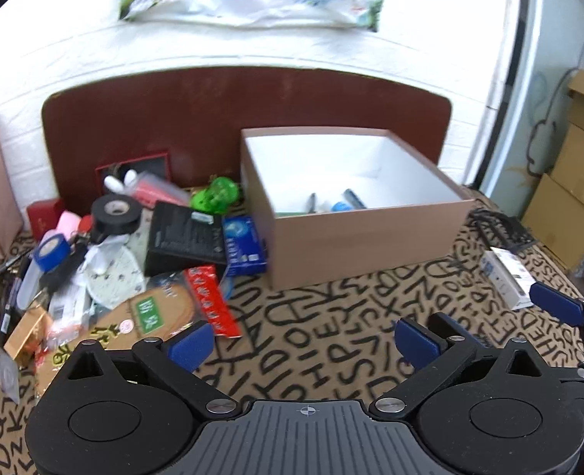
> Can you see whether the white packet at (506, 277) or the spot at pixel (101, 366) is farther from the camera?
the white packet at (506, 277)
> From the camera's point of view, which is nearer: the spot at pixel (100, 102) or the red packet at (209, 300)?
the red packet at (209, 300)
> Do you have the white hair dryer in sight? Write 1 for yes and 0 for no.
0
> please estimate depth for the spot at pixel (184, 273)
about 31 centimetres
